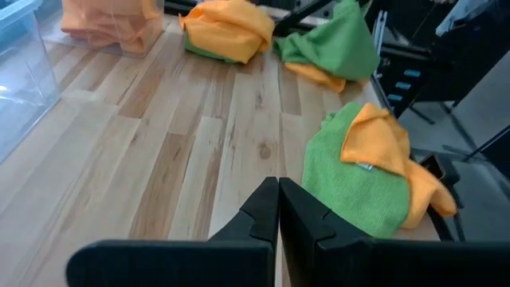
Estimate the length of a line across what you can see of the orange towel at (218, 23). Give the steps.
True size ~ 18.8 cm
Edges: (188, 13), (271, 41)
Apparent size = sqrt((271 - 188)**2 + (41 - 13)**2) = 88 px
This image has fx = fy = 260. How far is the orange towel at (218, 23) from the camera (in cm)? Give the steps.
Depth = focal length * true size / apparent size = 260 * 18.8 / 88 = 55.5 cm
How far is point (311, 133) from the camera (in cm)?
45.4
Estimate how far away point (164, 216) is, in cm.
30.8
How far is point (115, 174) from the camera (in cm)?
33.2
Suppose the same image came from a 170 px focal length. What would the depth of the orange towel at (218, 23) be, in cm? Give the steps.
Depth = focal length * true size / apparent size = 170 * 18.8 / 88 = 36.3 cm
